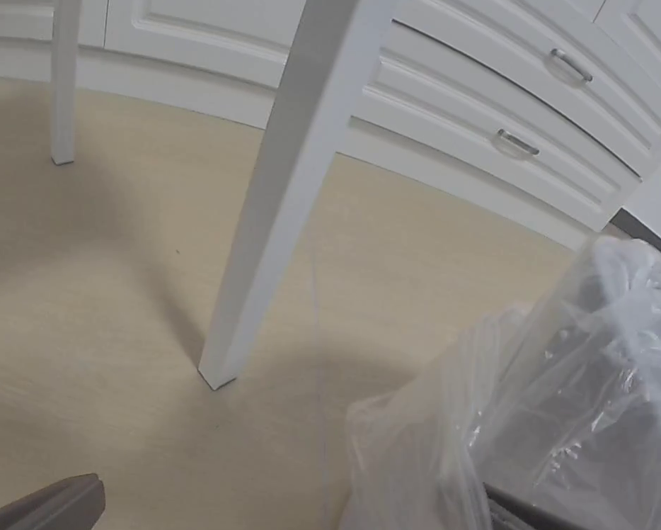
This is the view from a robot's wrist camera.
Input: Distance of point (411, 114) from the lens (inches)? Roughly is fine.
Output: ~27 in
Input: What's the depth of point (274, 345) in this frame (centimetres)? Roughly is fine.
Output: ~34 cm
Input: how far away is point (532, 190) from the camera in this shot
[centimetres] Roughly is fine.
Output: ~80 cm
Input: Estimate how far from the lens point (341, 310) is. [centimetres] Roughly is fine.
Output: ~41 cm
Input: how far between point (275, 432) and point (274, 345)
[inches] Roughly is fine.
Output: ~3 in
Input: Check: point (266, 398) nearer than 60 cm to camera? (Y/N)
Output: Y
